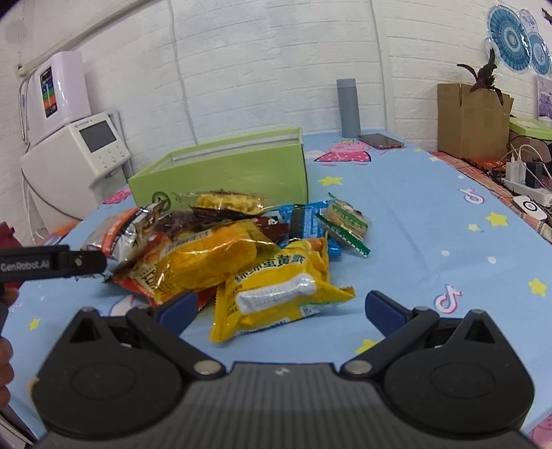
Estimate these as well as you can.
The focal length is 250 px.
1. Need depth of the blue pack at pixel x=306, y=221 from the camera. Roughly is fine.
29 centimeters
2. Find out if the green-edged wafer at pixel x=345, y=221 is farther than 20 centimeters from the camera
yes
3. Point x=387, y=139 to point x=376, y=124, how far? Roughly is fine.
20 centimeters
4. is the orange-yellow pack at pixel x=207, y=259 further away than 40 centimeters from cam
no
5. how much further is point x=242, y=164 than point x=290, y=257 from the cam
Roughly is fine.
13 centimeters
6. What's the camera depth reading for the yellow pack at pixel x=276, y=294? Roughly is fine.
18 centimeters
